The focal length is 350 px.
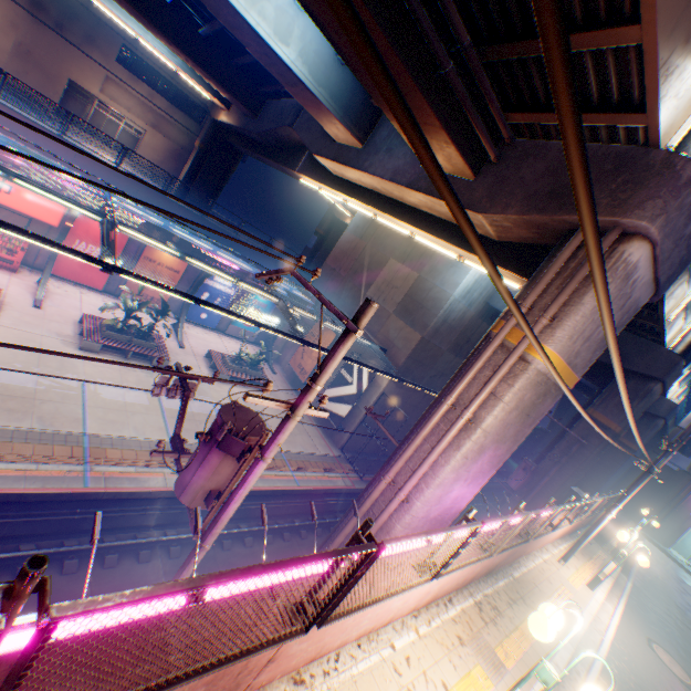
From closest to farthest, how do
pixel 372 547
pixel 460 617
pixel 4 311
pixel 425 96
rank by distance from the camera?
pixel 372 547, pixel 460 617, pixel 425 96, pixel 4 311

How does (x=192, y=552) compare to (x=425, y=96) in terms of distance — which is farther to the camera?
(x=425, y=96)

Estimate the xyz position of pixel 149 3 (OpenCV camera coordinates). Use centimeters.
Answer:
(-886, -1548, 1598)

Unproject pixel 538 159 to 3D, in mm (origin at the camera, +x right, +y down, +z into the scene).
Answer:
(4570, -4387, 8279)

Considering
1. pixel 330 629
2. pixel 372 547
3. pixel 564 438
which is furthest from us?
pixel 564 438

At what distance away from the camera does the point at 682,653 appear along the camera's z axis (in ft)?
39.6

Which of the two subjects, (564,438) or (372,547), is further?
(564,438)

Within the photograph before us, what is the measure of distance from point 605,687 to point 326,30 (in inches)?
609

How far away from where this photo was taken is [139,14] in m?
16.0

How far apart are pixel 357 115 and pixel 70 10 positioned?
111ft

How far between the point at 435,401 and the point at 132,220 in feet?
67.0

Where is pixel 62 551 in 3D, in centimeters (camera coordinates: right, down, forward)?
(-804, 584, 1017)

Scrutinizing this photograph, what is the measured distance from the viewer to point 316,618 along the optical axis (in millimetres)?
3367

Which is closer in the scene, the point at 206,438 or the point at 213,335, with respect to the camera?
the point at 206,438

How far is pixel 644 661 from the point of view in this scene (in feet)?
32.5

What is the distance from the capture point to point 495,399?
317 inches

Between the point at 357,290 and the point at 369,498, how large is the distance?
1868cm

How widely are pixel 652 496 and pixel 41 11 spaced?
62.9m

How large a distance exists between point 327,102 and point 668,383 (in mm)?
20567

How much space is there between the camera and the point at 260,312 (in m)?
28.4

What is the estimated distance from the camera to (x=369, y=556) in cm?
319

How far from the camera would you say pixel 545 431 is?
182 feet

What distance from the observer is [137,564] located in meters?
11.3
